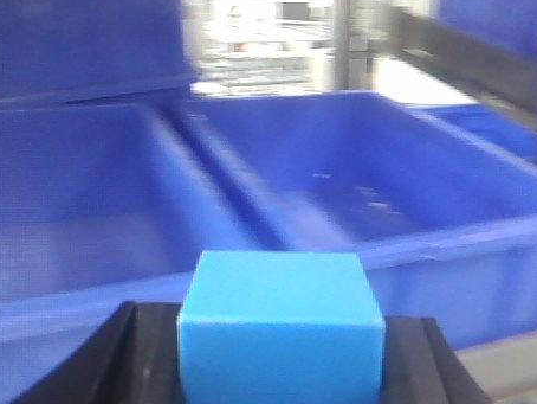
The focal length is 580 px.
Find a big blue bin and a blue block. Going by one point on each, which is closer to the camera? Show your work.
Big blue bin: at (470, 239), depth ≈ 54.2 cm
Blue block: at (283, 328), depth ≈ 9.6 cm
Compare the depths: 9.6 < 54.2
Closer: blue block
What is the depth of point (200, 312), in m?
0.10
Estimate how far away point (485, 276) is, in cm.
58.0
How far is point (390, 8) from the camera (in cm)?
121.8
